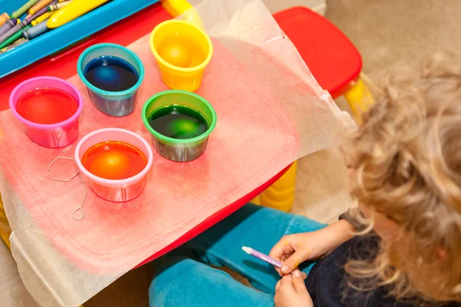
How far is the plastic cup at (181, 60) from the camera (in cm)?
77.3
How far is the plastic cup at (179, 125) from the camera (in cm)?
71.0
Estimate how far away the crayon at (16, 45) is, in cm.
74.8
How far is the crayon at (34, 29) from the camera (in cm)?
74.9
